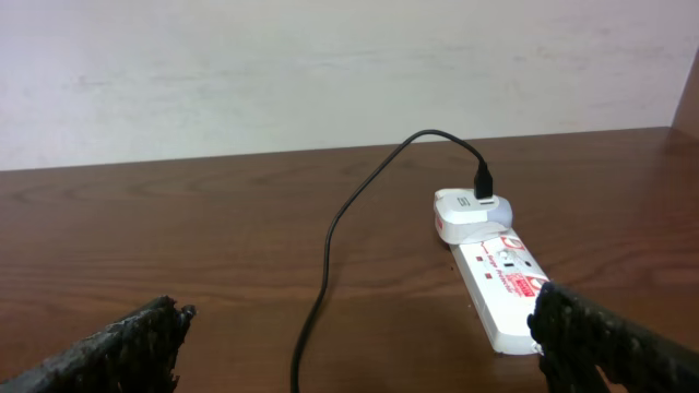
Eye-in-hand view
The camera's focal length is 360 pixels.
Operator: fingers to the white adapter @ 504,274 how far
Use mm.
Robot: 253 millimetres
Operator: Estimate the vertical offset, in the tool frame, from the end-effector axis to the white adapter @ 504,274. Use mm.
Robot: 118 millimetres down
